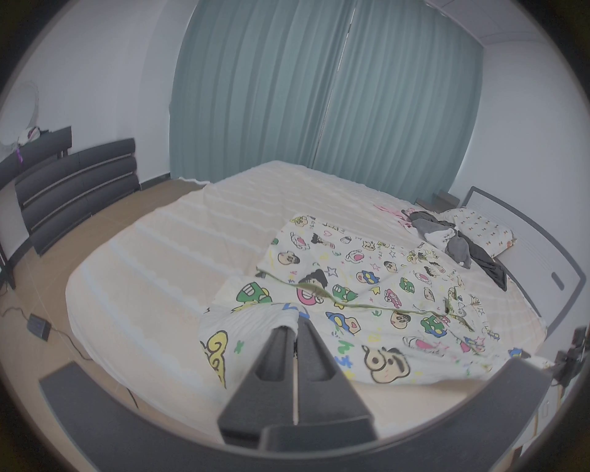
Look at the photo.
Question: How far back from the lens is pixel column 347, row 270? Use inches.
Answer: 12.2 inches

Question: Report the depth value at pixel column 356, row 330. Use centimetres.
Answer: 18.1 centimetres

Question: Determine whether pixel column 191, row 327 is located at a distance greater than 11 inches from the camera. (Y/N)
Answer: N

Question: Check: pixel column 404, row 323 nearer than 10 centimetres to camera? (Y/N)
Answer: N

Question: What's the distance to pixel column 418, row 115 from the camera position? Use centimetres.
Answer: 106.1 centimetres

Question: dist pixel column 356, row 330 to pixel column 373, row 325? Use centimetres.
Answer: 3.3 centimetres

